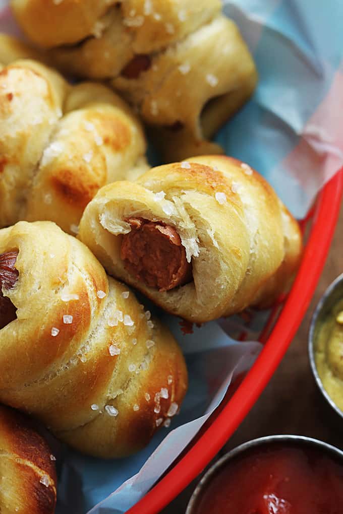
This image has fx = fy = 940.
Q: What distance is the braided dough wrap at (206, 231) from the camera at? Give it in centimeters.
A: About 30.8 centimeters.
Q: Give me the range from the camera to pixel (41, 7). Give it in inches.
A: About 14.5 inches.
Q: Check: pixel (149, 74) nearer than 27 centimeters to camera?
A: no
